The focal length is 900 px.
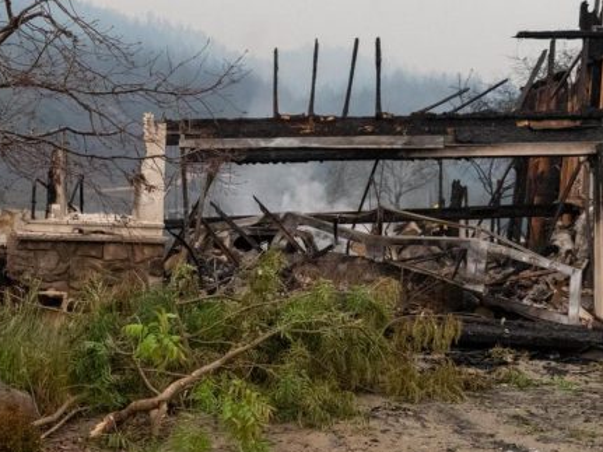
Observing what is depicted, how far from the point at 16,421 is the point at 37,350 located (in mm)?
1513

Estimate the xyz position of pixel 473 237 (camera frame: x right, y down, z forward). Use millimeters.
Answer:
(2547, 161, 13584)

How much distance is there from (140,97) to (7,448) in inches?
113

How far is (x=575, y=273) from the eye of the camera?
12.3 meters

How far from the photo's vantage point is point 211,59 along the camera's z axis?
8.75 meters

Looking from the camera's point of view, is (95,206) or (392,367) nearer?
(392,367)

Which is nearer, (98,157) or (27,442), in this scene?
(27,442)

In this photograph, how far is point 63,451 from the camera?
6146 mm

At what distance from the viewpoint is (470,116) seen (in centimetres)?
1257

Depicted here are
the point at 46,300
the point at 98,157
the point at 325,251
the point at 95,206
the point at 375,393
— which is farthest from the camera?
the point at 95,206

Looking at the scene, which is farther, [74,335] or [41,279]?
[41,279]

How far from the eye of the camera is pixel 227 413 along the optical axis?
19.3ft

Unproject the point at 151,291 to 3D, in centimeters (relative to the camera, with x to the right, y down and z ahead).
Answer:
(-138, 60, 824)

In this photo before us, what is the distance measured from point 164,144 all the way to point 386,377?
468cm

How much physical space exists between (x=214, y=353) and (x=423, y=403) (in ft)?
6.14

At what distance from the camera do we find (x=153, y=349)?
22.2ft

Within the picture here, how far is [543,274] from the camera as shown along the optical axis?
12.9 meters

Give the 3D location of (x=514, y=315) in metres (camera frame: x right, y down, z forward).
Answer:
(2.82, 1.19, 12.23)

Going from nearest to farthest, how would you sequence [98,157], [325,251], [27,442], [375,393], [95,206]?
[27,442], [98,157], [375,393], [325,251], [95,206]

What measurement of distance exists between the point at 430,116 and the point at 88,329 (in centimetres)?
642

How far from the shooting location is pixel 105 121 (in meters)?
6.85

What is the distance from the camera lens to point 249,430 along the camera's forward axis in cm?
573

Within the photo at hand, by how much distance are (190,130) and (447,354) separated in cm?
421
